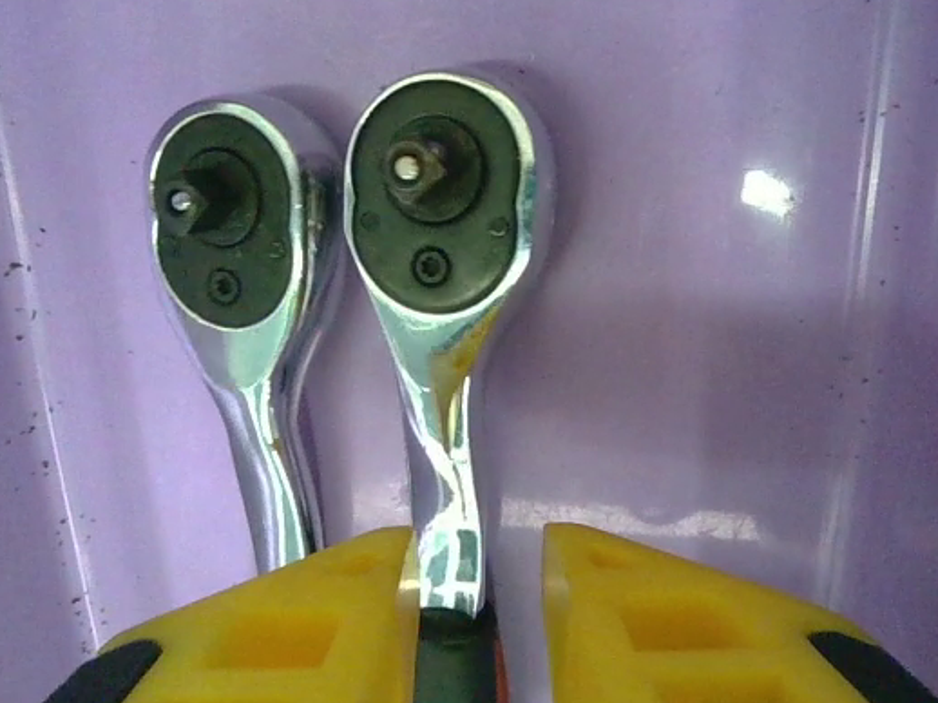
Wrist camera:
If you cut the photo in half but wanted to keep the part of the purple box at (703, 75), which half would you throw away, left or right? Left
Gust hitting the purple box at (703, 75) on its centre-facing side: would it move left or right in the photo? Right
